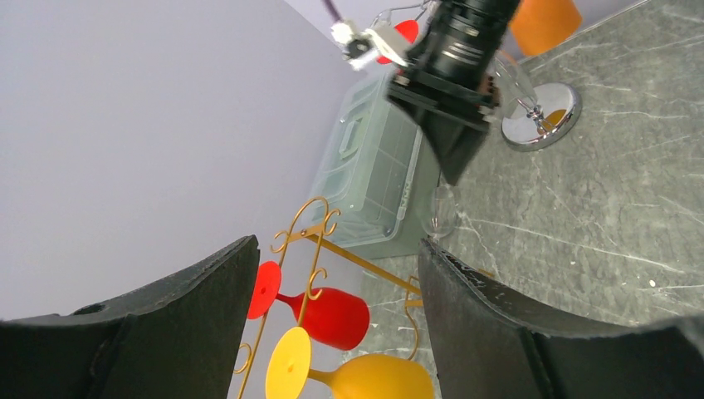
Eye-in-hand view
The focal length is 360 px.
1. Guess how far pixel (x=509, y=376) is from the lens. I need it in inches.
2.5 in
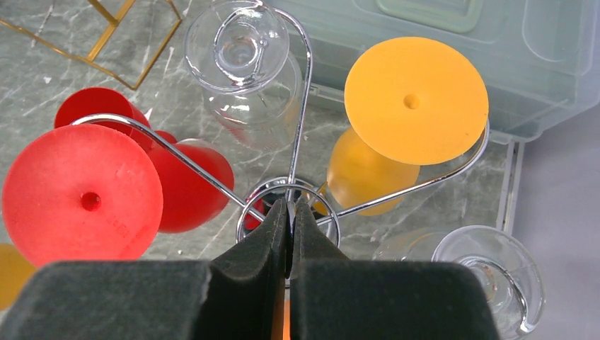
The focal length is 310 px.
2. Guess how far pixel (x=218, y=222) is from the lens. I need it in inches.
18.9 in
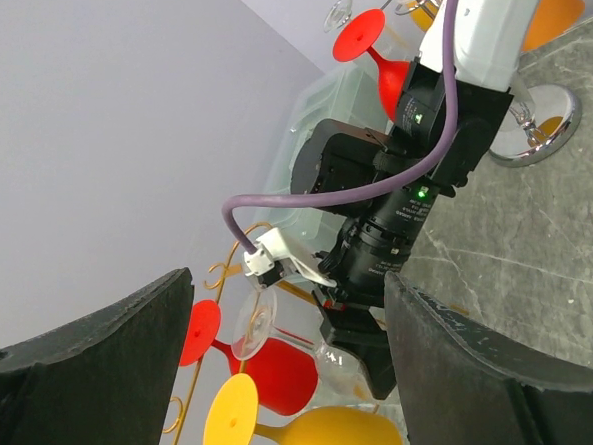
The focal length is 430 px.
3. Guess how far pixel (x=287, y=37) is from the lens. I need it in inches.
38.2 in
